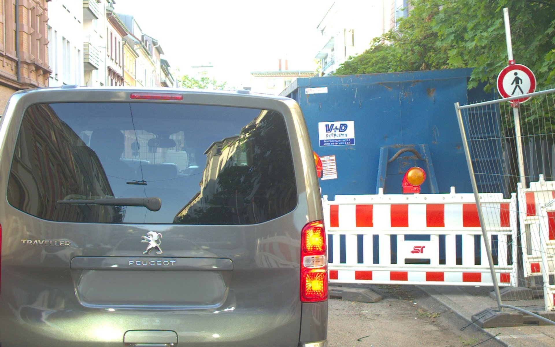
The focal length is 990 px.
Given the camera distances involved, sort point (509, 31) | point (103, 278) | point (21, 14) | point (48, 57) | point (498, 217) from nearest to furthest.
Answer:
1. point (103, 278)
2. point (498, 217)
3. point (509, 31)
4. point (21, 14)
5. point (48, 57)

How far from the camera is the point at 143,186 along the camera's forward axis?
4.86 metres

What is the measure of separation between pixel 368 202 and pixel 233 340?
20.7 ft

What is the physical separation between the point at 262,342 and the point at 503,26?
6.76m

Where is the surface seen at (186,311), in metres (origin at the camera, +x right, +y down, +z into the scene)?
(-0.43, 0.68, 4.77)

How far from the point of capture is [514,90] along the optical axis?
1039 centimetres

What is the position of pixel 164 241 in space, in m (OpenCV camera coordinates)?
(-0.54, 0.34, 4.78)

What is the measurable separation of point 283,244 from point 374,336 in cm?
413

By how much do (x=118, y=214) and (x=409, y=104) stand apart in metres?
8.06

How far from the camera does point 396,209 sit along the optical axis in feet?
35.7

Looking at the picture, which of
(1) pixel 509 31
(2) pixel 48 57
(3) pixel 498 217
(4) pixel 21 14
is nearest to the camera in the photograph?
(3) pixel 498 217

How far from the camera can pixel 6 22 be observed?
102ft

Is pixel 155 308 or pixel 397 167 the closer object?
pixel 155 308

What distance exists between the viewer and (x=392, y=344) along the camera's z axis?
8388 millimetres

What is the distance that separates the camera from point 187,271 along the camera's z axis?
15.7ft

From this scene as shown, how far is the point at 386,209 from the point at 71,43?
3536 centimetres

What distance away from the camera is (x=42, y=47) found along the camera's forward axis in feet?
118

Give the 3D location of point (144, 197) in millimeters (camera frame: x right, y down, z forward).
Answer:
(-642, 134, 4843)

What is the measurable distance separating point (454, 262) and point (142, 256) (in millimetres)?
8253

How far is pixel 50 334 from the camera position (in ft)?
15.5

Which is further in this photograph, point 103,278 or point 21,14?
point 21,14

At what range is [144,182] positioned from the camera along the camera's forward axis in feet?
15.9

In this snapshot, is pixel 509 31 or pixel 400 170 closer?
pixel 400 170
